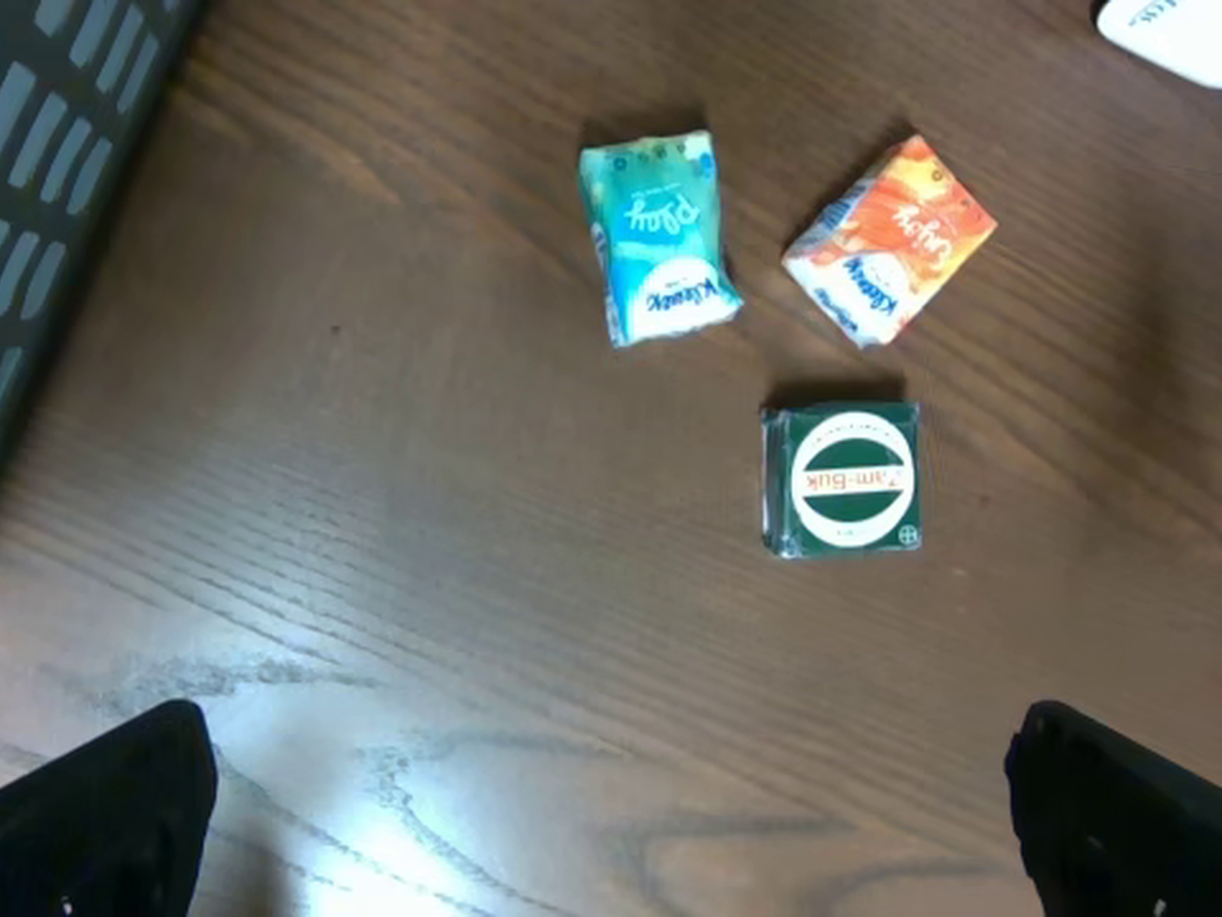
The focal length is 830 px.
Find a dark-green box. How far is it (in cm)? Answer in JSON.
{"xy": [838, 447], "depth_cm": 34.0}
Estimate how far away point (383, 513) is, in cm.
33.4
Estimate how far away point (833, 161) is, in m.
0.359
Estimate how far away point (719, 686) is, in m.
0.365
